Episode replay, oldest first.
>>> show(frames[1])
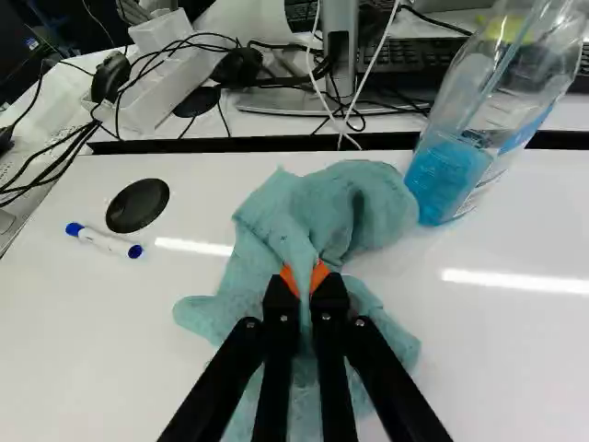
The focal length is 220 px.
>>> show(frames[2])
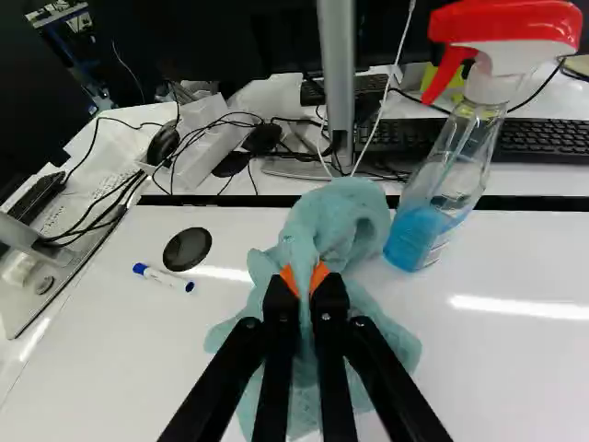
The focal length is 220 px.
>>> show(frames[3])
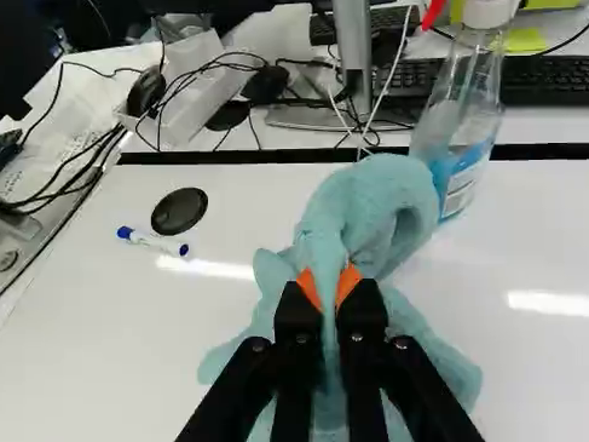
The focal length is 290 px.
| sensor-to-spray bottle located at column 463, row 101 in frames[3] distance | 22.4 cm |
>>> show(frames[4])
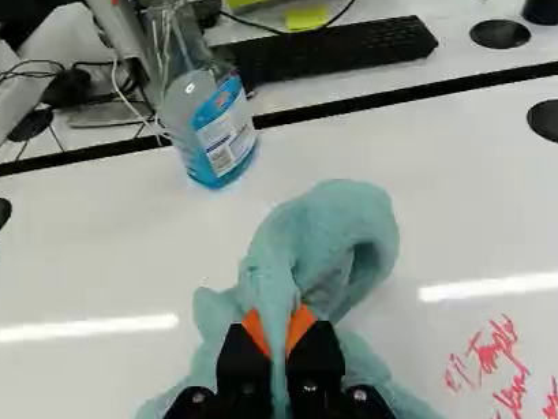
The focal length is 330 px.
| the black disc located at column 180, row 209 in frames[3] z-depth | 44.6 cm |
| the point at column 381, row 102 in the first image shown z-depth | 30.6 cm |
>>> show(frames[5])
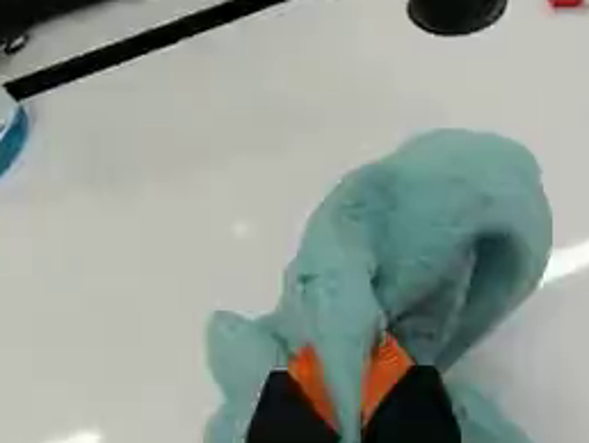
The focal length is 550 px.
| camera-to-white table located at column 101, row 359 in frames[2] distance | 28.6 cm |
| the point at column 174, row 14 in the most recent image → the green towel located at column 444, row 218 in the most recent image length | 48.7 cm |
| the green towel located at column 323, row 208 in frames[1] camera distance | 16.2 cm |
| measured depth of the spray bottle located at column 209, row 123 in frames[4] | 38.8 cm |
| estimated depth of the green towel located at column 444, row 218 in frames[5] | 18.2 cm |
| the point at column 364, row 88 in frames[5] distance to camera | 46.8 cm |
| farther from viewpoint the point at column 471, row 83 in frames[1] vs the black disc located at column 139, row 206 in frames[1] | the black disc located at column 139, row 206 in frames[1] |
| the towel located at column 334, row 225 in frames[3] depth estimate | 17.8 cm |
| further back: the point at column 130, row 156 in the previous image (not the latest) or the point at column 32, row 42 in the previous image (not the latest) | the point at column 32, row 42 in the previous image (not the latest) |
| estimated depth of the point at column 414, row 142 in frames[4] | 45.9 cm |
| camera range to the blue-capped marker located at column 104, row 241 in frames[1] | 25.2 cm |
